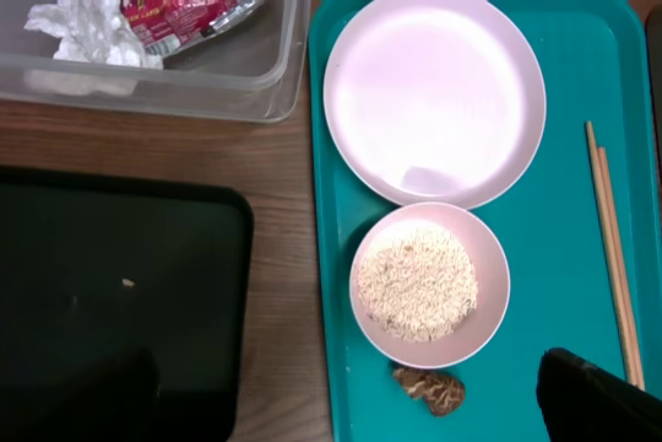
in the photo, which way should the gripper shift sideways to get out of the way of the black tray at pixel (91,306)?
1) right 2) left
Answer:
1
Is the wrapper at pixel (183,19) left or right of the fingertips from this viewpoint?
1) right 2) left
Answer:
2
To be placed on the wrapper at pixel (183,19), does the black tray at pixel (91,306) have to go down or up in the frame?
1) down 2) up
Answer:
2
